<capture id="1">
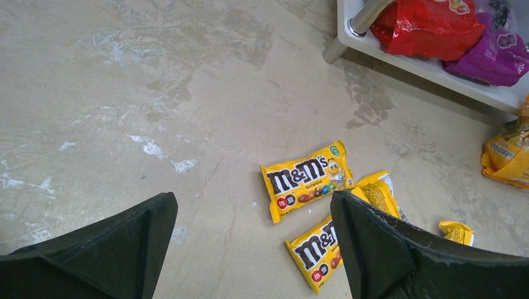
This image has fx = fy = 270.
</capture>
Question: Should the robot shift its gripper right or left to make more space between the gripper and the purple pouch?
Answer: left

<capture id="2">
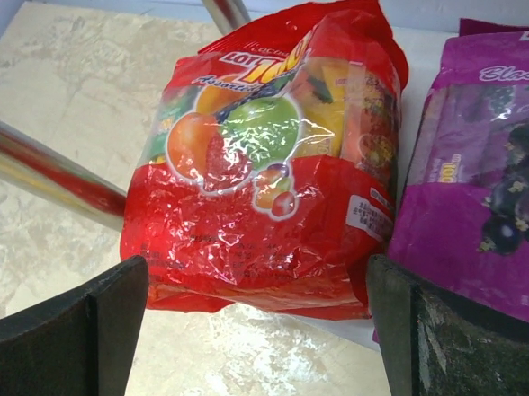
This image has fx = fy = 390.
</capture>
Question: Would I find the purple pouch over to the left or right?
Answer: right

